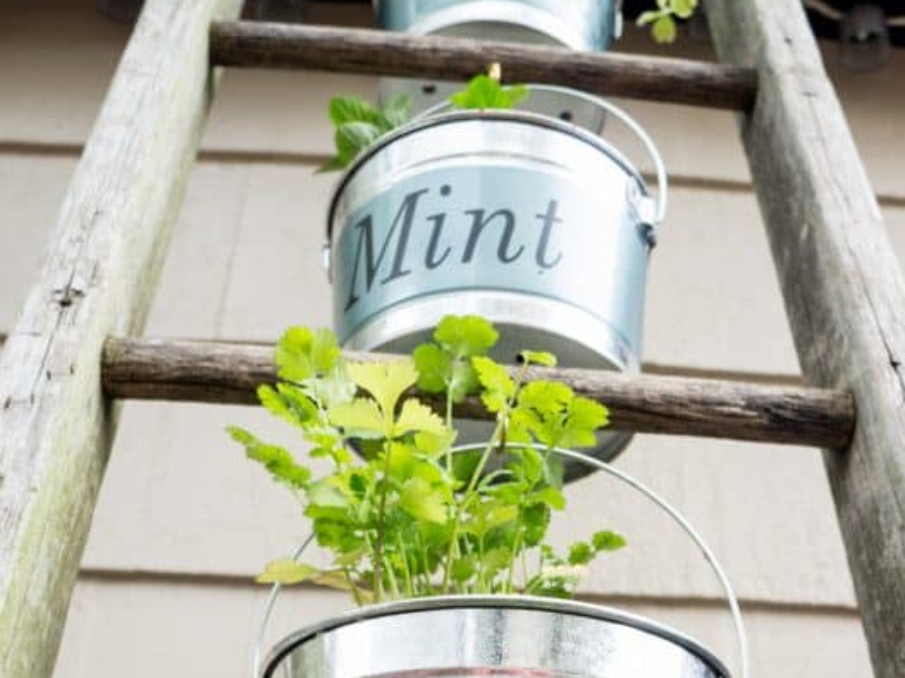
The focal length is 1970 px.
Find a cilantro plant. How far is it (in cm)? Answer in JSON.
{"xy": [422, 474], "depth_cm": 87.0}
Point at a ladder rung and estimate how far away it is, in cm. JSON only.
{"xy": [613, 389], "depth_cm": 96.9}
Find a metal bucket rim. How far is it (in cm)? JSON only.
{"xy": [494, 606], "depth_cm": 80.2}
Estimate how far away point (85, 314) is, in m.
0.945
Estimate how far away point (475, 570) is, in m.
0.920
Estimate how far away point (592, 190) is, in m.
1.074
